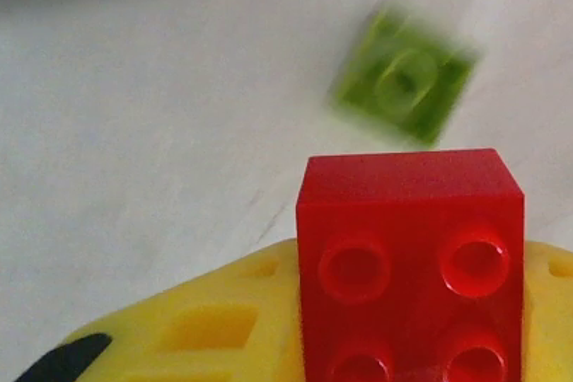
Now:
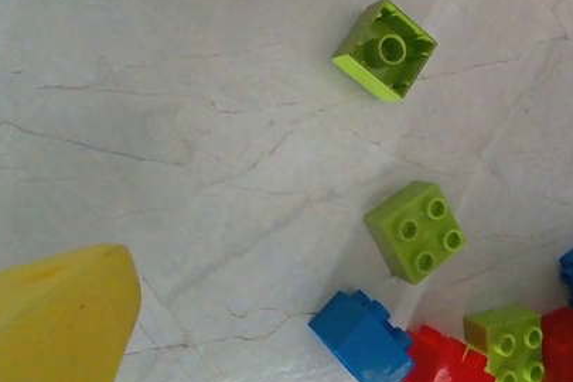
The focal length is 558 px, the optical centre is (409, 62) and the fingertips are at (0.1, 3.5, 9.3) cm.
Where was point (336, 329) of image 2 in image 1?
out of view
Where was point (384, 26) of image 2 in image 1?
[395, 40]
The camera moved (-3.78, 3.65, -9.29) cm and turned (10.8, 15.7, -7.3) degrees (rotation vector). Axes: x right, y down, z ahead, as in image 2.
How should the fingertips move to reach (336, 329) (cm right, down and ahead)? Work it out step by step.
In image 1: out of view, so can't triangulate
Estimated depth ≈ 21.4 cm
Right of the camera = (x - centre x) · depth / focal length = (336 - 409) · 21.4 / 558 = -2.8 cm
Down from the camera = (y - centre y) · depth / focal length = (329 - 62) · 21.4 / 558 = 10.2 cm
From the fingertips = (right, down, depth) - fingertips = (-2.8, 10.2, 21.4) - (0.1, 3.5, 9.3) = (-2.9, 6.7, 12.1) cm
If I closed now, would that point be between the fingertips? no
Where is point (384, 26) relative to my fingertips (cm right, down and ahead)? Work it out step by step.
In image 1: (395, 40)
Lens distortion: small
With the camera's turn undone = (395, 40) rotated by (-10.8, -15.7, 7.3) degrees = (232, 136)
Parallax in x = 232 - 384 = -152 px
Pixels from centre = 232 - 409 = -177 px
Depth = (focal length · move right - pixels from centre · move ahead) / parallax = (558 · (-3.78) - (-177) · (-9.29)) / (-152) = (-2109.24 - 1644.33) / (-152) = -3753.57 / (-152) = 24.7 cm
Right of the camera = (x - centre x) · depth / focal length = (384 - 409) · 24.7 / 558 = -1.1 cm
Down from the camera = (y - centre y) · depth / focal length = (26 - 62) · 24.7 / 558 = -1.6 cm
From the fingertips = (right, down, depth) - fingertips = (-1.1, -1.6, 24.7) - (0.1, 3.5, 9.3) = (-1.2, -5.1, 15.4) cm
If I closed now, would that point be between the fingertips? no
